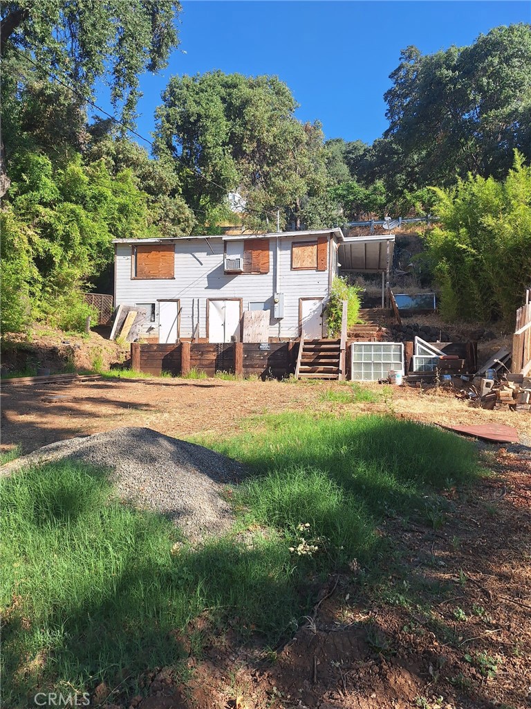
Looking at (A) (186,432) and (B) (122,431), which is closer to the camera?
(B) (122,431)

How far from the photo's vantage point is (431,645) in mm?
2182

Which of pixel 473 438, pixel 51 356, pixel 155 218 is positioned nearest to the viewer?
pixel 473 438

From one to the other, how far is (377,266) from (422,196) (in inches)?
483

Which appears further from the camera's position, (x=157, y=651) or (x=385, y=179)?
(x=385, y=179)

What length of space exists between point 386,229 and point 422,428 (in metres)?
30.0

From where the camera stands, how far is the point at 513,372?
32.7 feet

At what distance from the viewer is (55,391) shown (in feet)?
34.2

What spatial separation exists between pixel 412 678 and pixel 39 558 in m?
2.03

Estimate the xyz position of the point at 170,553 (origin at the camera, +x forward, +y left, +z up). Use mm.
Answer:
(2623, 547, -1143)

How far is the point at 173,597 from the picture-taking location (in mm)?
2283

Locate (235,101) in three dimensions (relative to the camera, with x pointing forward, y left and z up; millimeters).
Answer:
(29562, 1950, 16380)

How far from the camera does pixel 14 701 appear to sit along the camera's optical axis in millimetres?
1810

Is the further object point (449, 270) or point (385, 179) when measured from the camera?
point (385, 179)

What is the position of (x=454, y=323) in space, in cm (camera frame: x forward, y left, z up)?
(1770, -734, 119)

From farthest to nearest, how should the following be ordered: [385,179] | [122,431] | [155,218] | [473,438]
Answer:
1. [385,179]
2. [155,218]
3. [473,438]
4. [122,431]

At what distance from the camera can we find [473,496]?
4.16 meters

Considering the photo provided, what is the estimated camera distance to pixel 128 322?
19703 mm

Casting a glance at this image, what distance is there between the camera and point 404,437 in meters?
5.02

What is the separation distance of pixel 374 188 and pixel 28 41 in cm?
2719

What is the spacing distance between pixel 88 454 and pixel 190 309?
1690 centimetres

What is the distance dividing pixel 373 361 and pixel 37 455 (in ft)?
40.4

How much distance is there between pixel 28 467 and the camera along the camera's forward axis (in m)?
3.62
